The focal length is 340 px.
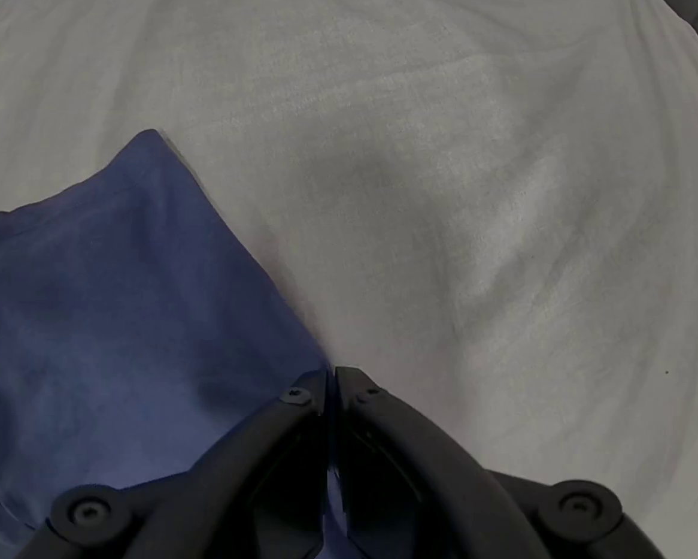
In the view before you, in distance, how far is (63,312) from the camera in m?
0.116

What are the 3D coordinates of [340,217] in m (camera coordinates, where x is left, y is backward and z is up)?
(0.003, -0.127, 0.023)

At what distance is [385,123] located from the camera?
13.7 cm

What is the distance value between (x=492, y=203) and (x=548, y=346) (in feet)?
0.202

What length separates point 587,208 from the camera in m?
0.129

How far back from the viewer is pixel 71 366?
0.372 ft

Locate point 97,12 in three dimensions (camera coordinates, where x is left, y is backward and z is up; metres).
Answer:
(0.212, -0.168, 0.212)

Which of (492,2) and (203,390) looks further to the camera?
(492,2)

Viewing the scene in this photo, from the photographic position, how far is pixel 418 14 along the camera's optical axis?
155 mm

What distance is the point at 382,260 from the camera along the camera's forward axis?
0.124 meters

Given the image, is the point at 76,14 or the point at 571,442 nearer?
the point at 571,442

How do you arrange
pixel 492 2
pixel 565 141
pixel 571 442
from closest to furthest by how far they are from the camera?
pixel 571 442
pixel 565 141
pixel 492 2

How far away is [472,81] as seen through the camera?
0.143 meters

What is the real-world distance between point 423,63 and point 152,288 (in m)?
0.164

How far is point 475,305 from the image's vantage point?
4.76 inches

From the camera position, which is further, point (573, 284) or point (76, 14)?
point (76, 14)

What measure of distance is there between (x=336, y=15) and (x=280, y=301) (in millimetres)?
162

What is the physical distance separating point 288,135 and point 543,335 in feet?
0.437

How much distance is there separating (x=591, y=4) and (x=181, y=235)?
343 millimetres

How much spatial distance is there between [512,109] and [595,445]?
158mm

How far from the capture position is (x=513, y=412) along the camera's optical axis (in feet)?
0.371

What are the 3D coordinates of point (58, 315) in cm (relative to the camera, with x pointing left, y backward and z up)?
(12.8, -11.5, -2.2)

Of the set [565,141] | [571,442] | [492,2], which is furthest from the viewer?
[492,2]
